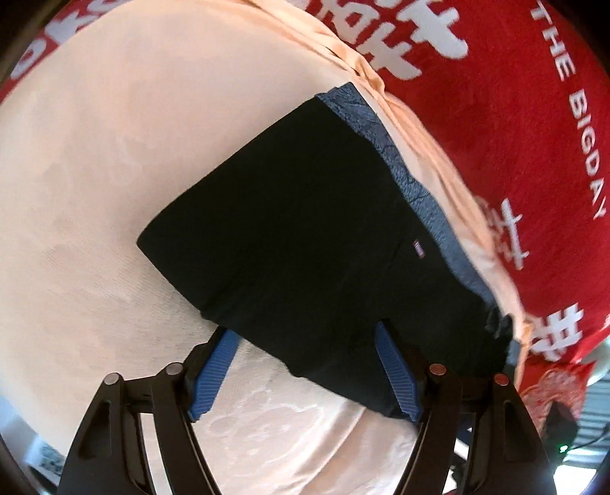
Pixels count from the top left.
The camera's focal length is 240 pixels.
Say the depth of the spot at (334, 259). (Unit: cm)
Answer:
About 14.1 centimetres.
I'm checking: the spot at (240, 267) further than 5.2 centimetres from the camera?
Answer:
Yes.
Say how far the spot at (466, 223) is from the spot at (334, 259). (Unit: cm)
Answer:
About 25.3 centimetres.
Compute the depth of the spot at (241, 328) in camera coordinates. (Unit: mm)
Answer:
About 115 millimetres.
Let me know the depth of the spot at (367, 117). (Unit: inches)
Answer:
About 6.1 inches.
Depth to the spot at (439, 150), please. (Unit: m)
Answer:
About 0.219 metres.
